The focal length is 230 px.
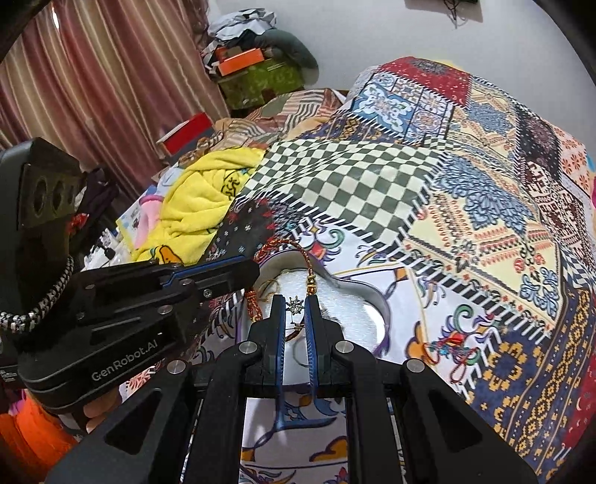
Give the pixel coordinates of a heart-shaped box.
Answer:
(376, 302)

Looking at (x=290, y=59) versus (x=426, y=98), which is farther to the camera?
(x=290, y=59)

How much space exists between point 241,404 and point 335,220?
179 mm

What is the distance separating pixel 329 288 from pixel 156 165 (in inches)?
66.34

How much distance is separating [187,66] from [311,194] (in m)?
1.730

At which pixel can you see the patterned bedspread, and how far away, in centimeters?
(465, 208), 16.0 centimeters

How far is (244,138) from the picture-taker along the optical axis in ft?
2.332

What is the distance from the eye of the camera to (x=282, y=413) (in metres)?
0.123

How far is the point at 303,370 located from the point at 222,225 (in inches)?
9.14

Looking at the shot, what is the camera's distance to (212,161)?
1.383 ft

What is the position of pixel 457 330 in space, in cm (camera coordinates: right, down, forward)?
(12.5, 6.3, 13.1)

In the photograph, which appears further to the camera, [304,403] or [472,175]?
[472,175]

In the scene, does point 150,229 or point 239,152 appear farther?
point 150,229

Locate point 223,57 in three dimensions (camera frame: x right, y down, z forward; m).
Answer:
(-0.438, -1.223, 1.066)

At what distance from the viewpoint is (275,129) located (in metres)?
0.795

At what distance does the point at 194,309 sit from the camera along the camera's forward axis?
0.095m

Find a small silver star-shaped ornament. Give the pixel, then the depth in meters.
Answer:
[294,306], 0.153 meters

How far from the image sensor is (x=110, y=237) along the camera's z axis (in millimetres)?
637

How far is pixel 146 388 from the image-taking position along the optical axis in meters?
0.050

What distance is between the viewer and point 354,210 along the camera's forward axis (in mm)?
210
